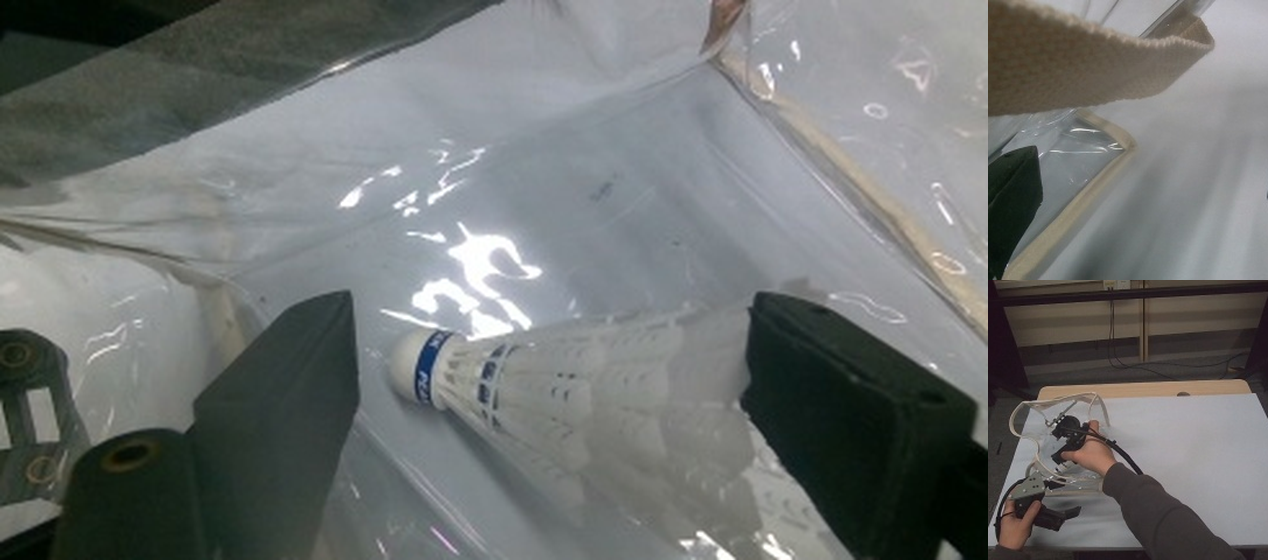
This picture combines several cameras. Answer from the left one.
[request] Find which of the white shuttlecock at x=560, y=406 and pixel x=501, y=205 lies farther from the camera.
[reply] Pixel x=501, y=205
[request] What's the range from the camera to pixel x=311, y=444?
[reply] 0.077 m
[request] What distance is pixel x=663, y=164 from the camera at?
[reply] 0.232 m
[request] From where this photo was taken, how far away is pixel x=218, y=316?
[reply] 0.209 m
